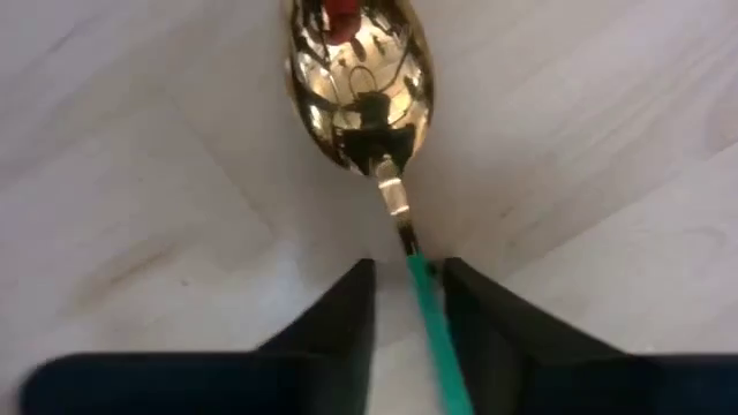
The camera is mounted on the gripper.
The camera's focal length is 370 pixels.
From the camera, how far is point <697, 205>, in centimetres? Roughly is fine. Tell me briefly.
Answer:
Point <697, 205> sits 10 cm from the camera.
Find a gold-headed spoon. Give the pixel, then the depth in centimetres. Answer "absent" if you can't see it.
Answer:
<359, 80>, 7 cm
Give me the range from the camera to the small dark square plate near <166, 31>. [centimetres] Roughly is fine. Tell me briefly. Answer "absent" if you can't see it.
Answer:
absent
